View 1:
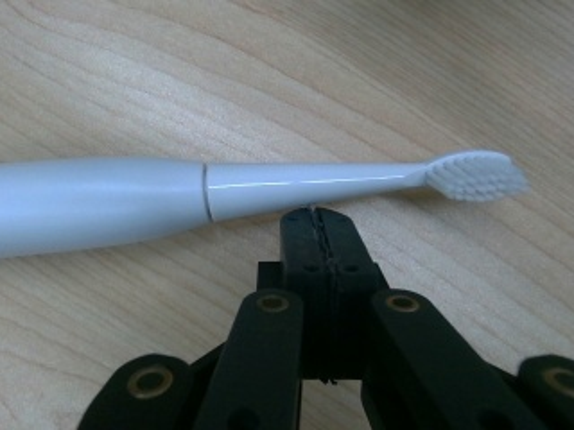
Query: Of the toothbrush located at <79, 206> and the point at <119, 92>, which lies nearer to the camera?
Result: The toothbrush located at <79, 206>
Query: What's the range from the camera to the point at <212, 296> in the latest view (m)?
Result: Approx. 0.114 m
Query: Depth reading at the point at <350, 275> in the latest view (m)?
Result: Approx. 0.075 m
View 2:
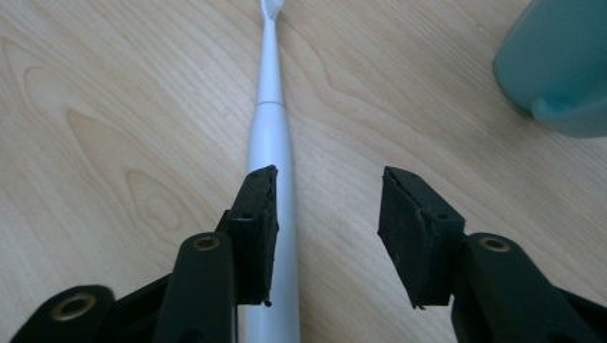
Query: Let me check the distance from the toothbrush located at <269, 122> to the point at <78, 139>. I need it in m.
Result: Approx. 0.114 m
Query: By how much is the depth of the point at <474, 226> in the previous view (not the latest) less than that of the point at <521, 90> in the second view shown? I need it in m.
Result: 0.050 m
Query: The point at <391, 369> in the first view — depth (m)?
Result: Approx. 0.062 m
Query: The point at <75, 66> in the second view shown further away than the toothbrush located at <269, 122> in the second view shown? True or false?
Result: True
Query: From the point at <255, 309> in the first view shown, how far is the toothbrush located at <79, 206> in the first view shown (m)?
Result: Approx. 0.060 m
